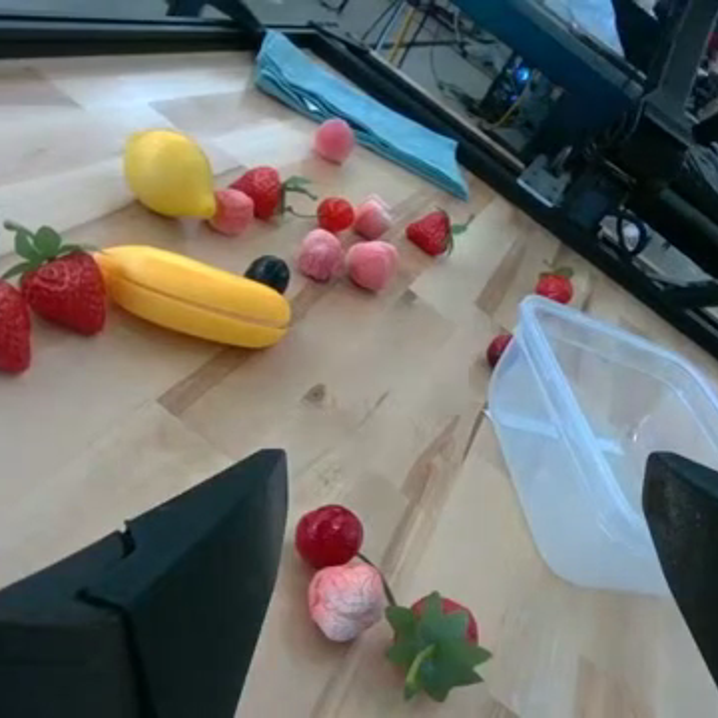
what is distance of the red cherry at (x=332, y=531) to the camera
A. 285 mm B. 591 mm

A

In the real world, how wide is the banana at (x=172, y=290)?
A. 37 mm B. 24 mm

A

Let me know the depth of the banana at (x=172, y=290).
A. 329 mm B. 719 mm

A

How long would a straight line from the red cherry at (x=332, y=531) to the banana at (x=172, y=290) be?
A. 504 mm B. 928 mm C. 148 mm D. 273 mm

C

Check the length of the banana at (x=172, y=290).
A. 23 mm B. 48 mm C. 100 mm D. 11 mm

C

